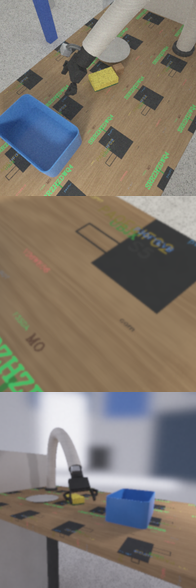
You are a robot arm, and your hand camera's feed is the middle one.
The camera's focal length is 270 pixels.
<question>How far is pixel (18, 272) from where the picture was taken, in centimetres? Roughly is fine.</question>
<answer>22cm.</answer>
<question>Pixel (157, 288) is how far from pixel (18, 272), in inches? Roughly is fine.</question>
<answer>4in.</answer>
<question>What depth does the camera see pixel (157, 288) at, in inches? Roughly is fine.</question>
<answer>8in.</answer>
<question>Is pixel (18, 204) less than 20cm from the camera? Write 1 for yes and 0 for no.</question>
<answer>0</answer>
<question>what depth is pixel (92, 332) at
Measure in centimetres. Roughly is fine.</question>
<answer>18cm.</answer>
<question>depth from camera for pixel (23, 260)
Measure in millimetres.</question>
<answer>227mm.</answer>
